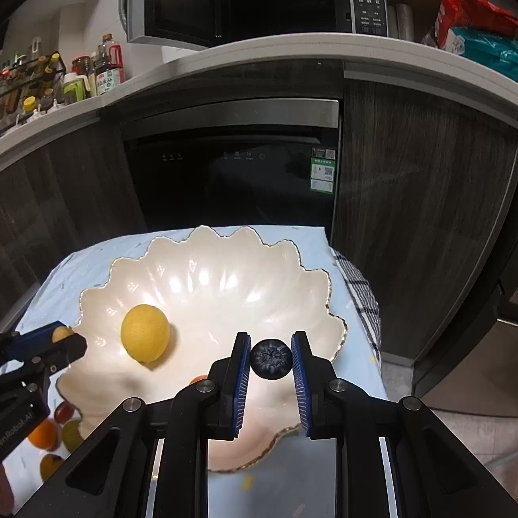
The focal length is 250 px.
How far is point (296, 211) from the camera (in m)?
0.481
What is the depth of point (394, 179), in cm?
35.2
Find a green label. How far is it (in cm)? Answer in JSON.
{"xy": [322, 172], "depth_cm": 40.1}
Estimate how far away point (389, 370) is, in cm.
67.4
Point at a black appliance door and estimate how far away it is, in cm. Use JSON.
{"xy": [227, 179], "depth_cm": 49.7}
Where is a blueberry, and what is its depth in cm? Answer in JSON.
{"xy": [271, 358], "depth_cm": 10.6}
